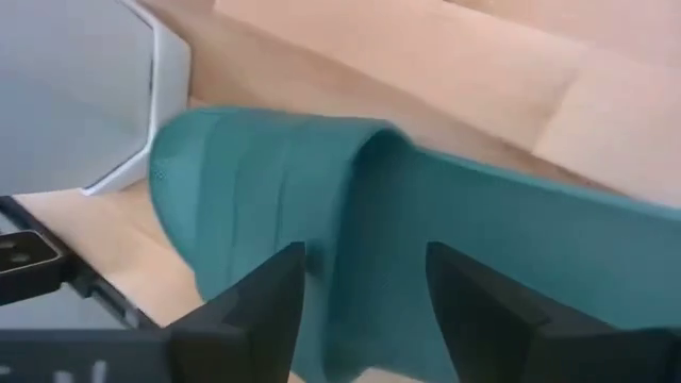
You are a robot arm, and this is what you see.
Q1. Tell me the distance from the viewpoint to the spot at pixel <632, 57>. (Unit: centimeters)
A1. around 13.1 centimeters

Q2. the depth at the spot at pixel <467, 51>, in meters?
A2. around 0.154 meters

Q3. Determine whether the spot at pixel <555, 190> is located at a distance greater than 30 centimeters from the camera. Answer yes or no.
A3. no

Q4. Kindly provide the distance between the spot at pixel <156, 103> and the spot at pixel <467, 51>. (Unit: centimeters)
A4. around 16.6 centimeters

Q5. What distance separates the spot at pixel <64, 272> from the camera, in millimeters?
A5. around 257 millimeters

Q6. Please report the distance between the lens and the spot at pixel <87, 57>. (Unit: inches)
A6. around 6.2 inches

